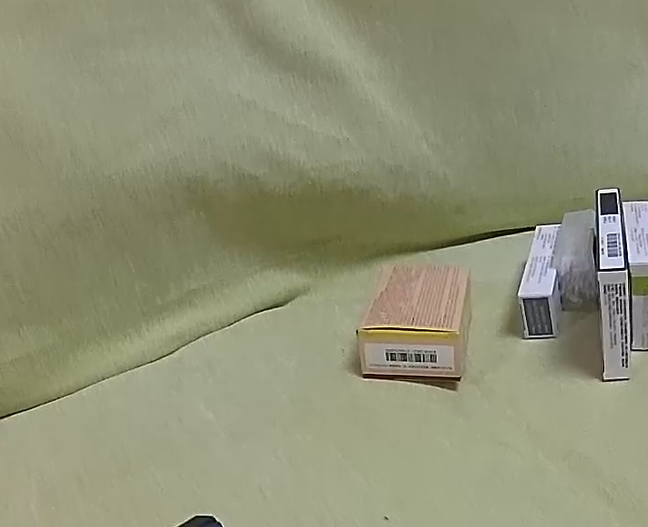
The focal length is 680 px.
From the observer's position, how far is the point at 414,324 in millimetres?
474

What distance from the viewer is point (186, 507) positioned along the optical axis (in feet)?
1.234

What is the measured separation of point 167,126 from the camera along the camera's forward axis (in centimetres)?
52.6

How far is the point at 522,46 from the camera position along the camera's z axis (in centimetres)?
62.4

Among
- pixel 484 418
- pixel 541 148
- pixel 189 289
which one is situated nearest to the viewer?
pixel 484 418

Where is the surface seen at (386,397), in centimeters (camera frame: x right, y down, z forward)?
(4.3, 9.1, 46.3)

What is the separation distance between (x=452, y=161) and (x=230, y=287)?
0.239 m

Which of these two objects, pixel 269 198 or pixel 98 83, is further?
pixel 269 198

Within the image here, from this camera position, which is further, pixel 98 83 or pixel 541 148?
pixel 541 148

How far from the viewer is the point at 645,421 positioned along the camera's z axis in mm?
383

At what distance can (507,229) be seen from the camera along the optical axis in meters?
0.709

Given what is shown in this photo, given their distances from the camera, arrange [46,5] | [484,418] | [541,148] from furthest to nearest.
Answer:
1. [541,148]
2. [46,5]
3. [484,418]

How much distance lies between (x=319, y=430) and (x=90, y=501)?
0.156 meters

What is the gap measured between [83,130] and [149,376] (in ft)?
0.650

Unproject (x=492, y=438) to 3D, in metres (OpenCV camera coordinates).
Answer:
(0.103, 0.107, 0.401)

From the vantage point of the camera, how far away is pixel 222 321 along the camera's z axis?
1.943 feet

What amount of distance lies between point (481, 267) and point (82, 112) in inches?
15.20

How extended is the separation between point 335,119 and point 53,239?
25.6 cm

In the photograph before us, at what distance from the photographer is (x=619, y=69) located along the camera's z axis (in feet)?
2.170

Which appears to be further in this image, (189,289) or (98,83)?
(189,289)

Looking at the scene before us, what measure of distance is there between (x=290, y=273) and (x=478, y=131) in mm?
223

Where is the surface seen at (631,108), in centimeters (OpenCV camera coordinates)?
(32.4, -17.8, 67.8)

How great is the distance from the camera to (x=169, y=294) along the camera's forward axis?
22.33 inches
